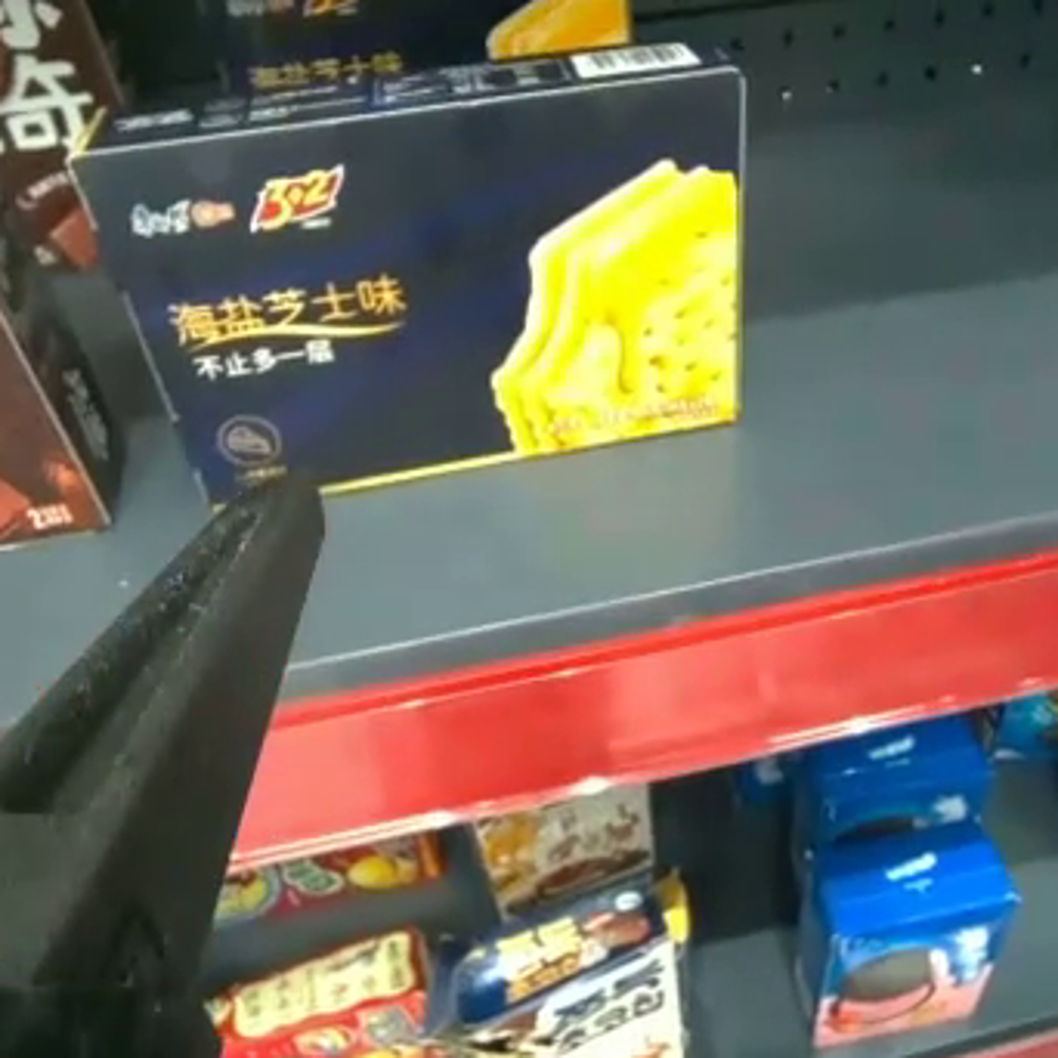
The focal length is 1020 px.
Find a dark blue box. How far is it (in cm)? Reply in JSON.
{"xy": [447, 292], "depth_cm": 26.3}
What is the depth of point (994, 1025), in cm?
57.8
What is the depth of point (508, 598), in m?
0.266
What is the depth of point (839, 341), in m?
0.351
